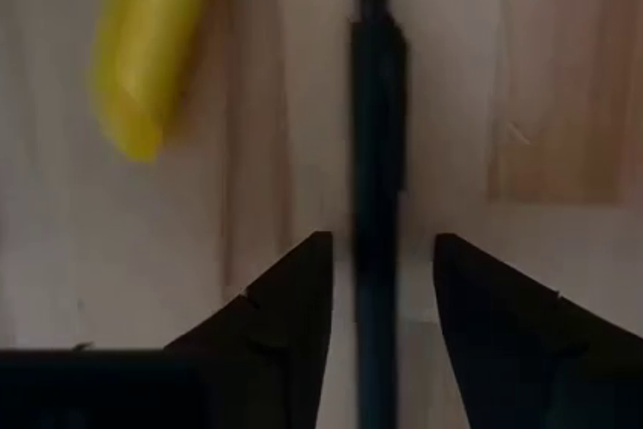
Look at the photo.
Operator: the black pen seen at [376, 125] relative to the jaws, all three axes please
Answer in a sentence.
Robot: To land the fingertips on the black pen seen at [376, 125], translate the gripper 0.4 cm to the left, 3.1 cm up and 0.0 cm forward.
